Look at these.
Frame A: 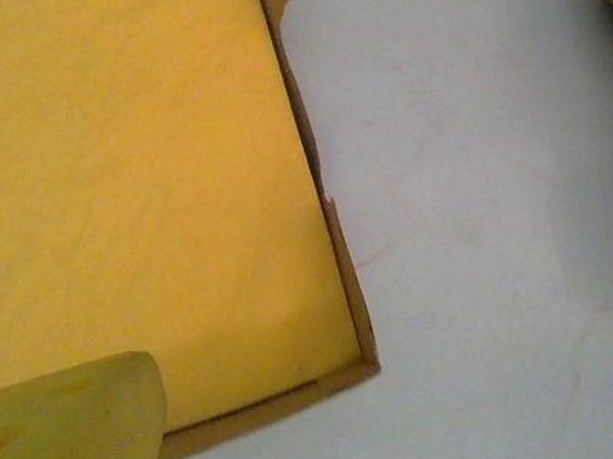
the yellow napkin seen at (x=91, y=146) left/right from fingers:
left by 12 centimeters
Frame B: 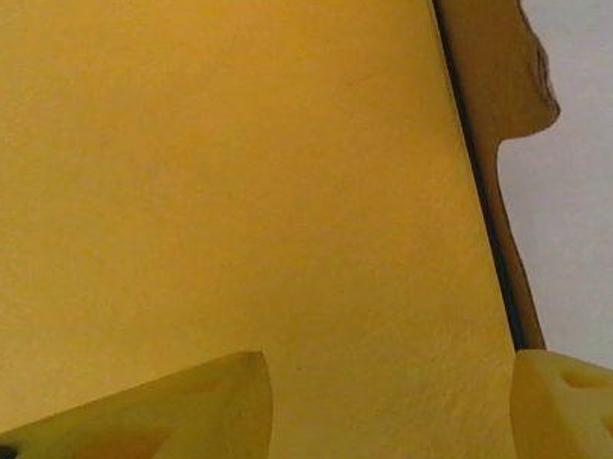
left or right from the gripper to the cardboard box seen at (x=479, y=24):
right
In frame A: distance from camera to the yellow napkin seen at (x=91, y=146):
23 centimeters
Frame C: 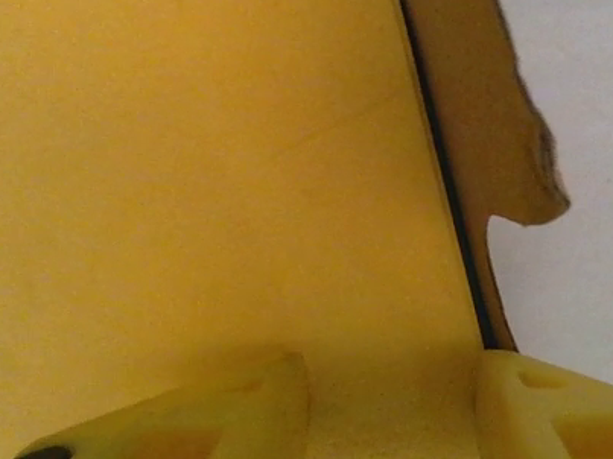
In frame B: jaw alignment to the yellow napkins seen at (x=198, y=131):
left by 4 centimeters and up by 3 centimeters
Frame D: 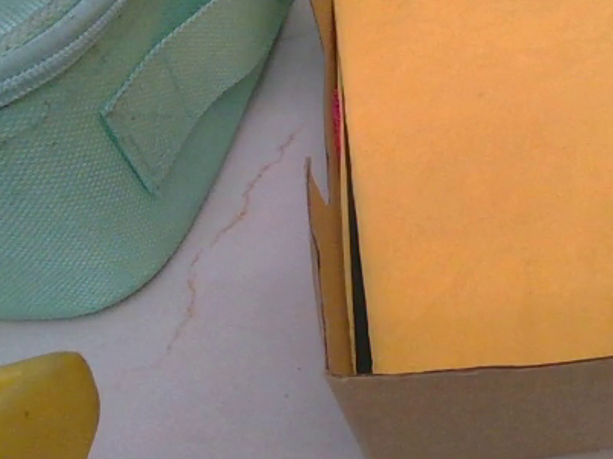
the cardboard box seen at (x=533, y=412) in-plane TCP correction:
right by 3 centimeters and down by 3 centimeters
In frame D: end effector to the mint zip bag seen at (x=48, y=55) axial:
7 centimeters
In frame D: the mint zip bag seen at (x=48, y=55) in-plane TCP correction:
left by 8 centimeters and up by 3 centimeters
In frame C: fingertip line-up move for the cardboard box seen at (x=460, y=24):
right by 1 centimeter and up by 6 centimeters
